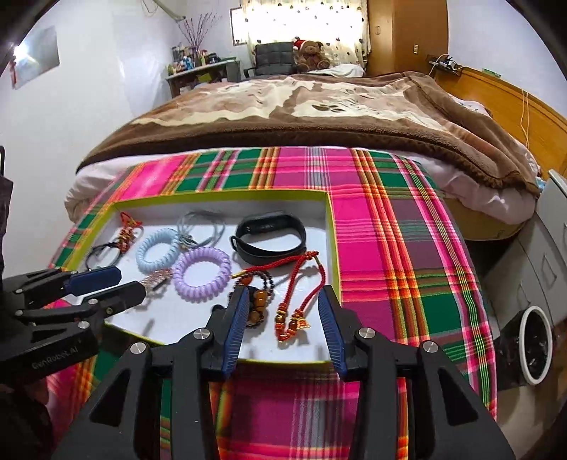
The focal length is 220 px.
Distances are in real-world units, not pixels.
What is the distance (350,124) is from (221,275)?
0.429 metres

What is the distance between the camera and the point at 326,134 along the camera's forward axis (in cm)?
41.9

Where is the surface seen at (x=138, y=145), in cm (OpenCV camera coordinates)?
(-42.1, -27.1, 49.5)

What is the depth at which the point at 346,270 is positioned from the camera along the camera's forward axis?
178mm

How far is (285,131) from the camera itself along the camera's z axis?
1.439ft

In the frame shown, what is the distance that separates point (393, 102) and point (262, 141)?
2.895ft

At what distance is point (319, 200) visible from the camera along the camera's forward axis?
0.203 meters

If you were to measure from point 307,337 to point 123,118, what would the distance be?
203.5 cm

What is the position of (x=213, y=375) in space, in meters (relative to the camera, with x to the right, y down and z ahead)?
(-0.024, 0.049, 0.063)

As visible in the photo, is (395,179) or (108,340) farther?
(395,179)

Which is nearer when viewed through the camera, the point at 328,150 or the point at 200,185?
the point at 200,185

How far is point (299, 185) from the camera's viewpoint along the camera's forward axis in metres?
0.265

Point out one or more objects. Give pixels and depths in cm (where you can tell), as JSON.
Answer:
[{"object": "plaid cloth", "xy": [390, 248], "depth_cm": 18.7}, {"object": "bin", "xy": [532, 340]}, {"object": "red cord charm", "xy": [301, 294]}, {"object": "dark bead bracelet", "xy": [259, 301]}]

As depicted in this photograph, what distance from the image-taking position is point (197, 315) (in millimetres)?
157

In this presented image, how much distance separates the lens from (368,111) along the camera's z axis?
68.7 centimetres

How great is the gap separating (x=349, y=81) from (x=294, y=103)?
81.8cm

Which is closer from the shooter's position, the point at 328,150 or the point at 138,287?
the point at 138,287

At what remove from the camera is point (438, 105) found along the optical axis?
2.484 feet
